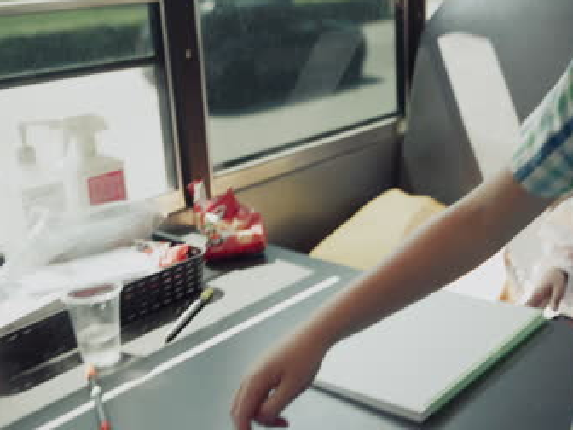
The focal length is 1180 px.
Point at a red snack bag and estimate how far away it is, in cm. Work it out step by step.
Pixel: (227, 224)
Opposite edges: (188, 188), (260, 251)
Span in the image = √((260 − 188)² + (251 − 188)²) = 96 px
Physical span ≈ 17.0 cm
Depth = focal length × physical span / span in the image = 1180 × 17.0 / 96 = 209.0 cm
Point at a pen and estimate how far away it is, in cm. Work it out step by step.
Pixel: (190, 313)
Opposite edges: (164, 342), (212, 289)
Span in the image = √((212 − 164)² + (342 − 289)²) = 72 px
Physical span ≈ 11.3 cm
Depth = focal length × physical span / span in the image = 1180 × 11.3 / 72 = 185.2 cm
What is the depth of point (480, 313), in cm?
182.3
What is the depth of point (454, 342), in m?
1.74
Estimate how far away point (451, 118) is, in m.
2.78
